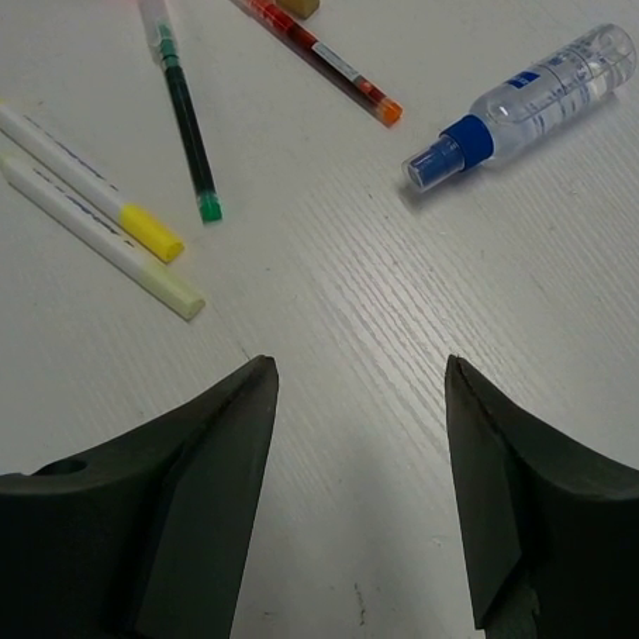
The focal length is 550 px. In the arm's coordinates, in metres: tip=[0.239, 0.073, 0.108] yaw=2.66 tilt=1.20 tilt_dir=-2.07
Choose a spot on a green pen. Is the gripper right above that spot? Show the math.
Green pen: at (152, 9)
Going straight down, the gripper lands at: (354, 414)
Error right in the picture ≈ -0.112 m
Error up in the picture ≈ 0.206 m
Picture right, in the arm's axes = (cos(yaw), sin(yaw)) = (cos(2.66), sin(2.66)) = (-0.886, 0.463)
Picture up, in the arm's axes = (-sin(yaw), cos(yaw)) = (-0.463, -0.886)
Move = error right * picture right + error up * picture up = -0.112 * (-0.886, 0.463) + 0.206 * (-0.463, -0.886) = (0.004, -0.234) m
Goal = tip + move = (0.239, 0.073) + (0.004, -0.234) = (0.243, -0.161) m
Length of the move = sqrt(0.004^2 + (-0.234)^2) = 0.234 m
Lined up (within 0.02 m)? 0.234 >= 0.02, so no
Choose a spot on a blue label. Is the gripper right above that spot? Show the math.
Blue label: at (525, 76)
Going straight down, the gripper lands at: (354, 414)
Error right in the picture ≈ 0.077 m
Error up in the picture ≈ 0.155 m
Picture right, in the arm's axes = (cos(yaw), sin(yaw)) = (cos(2.66), sin(2.66)) = (-0.886, 0.463)
Picture up, in the arm's axes = (-sin(yaw), cos(yaw)) = (-0.463, -0.886)
Move = error right * picture right + error up * picture up = 0.077 * (-0.886, 0.463) + 0.155 * (-0.463, -0.886) = (-0.140, -0.102) m
Goal = tip + move = (0.239, 0.073) + (-0.140, -0.102) = (0.099, -0.029) m
Length of the move = sqrt((-0.140)^2 + (-0.102)^2) = 0.173 m
Lined up (within 0.02 m)? 0.173 >= 0.02, so no
